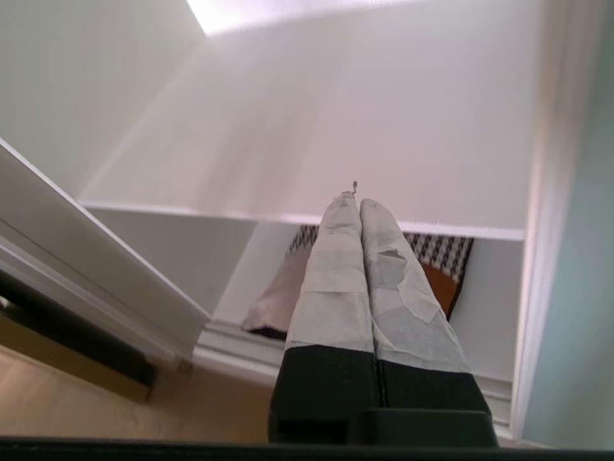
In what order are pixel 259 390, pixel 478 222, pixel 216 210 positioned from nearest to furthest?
1. pixel 478 222
2. pixel 216 210
3. pixel 259 390

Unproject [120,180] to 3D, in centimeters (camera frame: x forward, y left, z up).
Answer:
(65.4, 29.3, 7.9)

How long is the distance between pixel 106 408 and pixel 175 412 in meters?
0.219

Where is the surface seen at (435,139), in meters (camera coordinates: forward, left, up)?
(0.449, -0.142, 0.099)

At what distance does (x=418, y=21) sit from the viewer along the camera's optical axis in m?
0.600

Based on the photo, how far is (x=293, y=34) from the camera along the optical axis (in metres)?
0.723

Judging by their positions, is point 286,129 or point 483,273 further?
point 483,273

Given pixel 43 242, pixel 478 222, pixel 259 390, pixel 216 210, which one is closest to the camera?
pixel 478 222

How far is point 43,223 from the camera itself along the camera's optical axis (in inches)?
27.42

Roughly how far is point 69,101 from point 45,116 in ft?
0.149

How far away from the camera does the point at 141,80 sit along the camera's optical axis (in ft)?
2.511

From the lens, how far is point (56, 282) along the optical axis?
0.766 m

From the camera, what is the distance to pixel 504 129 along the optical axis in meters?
0.421

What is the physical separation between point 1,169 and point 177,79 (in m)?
0.336

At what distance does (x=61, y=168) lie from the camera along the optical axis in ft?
2.238

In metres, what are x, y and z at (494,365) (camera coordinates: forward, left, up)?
(0.753, -0.349, -0.252)

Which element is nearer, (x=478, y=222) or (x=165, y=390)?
(x=478, y=222)

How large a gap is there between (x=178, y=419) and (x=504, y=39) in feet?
3.395

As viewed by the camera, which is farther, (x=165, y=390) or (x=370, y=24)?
(x=165, y=390)

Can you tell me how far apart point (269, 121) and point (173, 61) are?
35.5 centimetres

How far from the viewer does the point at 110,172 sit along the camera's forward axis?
68.6 cm

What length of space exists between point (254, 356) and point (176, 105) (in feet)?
1.868

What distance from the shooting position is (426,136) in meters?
0.457
